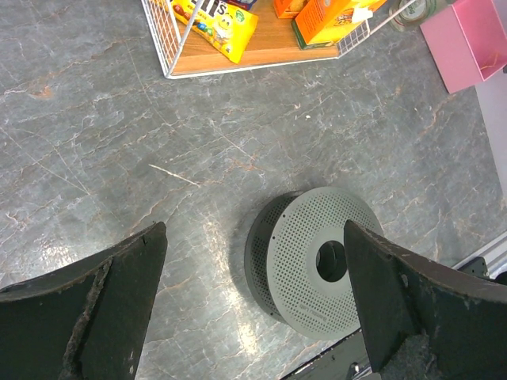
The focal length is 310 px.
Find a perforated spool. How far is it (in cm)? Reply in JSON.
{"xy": [318, 306], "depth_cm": 39.0}
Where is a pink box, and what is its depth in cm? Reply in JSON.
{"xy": [465, 37], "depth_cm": 59.1}
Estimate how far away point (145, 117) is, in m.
0.384
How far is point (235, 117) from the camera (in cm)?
43.9
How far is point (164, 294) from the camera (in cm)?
37.5
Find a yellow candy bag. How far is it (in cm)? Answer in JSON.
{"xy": [227, 27], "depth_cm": 40.2}
